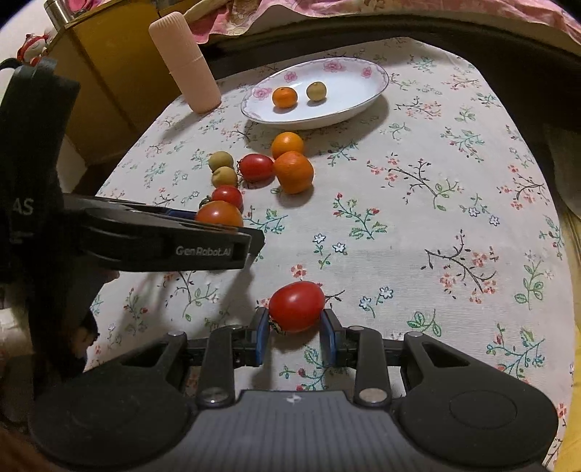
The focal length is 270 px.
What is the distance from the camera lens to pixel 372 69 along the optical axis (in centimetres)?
27.3

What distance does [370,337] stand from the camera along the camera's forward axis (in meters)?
0.090

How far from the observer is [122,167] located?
37.4 centimetres

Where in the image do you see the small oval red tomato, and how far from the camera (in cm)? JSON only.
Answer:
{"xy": [296, 307], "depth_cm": 13.3}

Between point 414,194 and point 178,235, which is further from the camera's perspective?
point 414,194

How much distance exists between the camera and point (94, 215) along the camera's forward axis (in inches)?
3.33

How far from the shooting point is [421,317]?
149 millimetres

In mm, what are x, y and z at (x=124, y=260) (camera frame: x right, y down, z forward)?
(-66, 3, 91)

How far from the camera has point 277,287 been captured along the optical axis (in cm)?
19.0

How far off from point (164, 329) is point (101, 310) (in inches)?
3.99

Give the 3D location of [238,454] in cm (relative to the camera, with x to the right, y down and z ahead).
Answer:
(-1.0, 3.7, 3.9)

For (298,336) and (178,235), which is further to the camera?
(298,336)

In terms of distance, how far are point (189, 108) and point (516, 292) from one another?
0.535 metres

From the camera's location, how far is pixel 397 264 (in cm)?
17.2

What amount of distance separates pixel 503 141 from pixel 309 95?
0.750 feet

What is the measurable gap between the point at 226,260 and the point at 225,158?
17.1 centimetres

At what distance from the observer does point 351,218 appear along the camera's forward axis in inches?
7.98

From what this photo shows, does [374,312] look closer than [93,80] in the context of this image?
Yes
